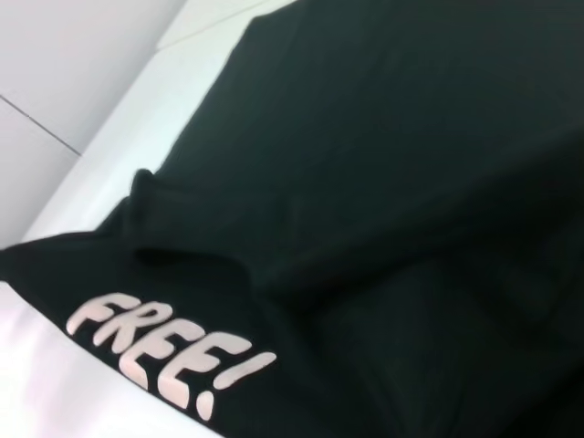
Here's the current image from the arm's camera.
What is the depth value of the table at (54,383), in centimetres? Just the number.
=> 48.5
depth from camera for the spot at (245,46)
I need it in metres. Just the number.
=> 0.662
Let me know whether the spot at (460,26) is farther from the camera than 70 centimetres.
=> no
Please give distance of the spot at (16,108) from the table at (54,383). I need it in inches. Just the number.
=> 22.3
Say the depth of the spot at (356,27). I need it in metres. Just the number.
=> 0.502
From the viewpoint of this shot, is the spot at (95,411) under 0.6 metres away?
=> yes
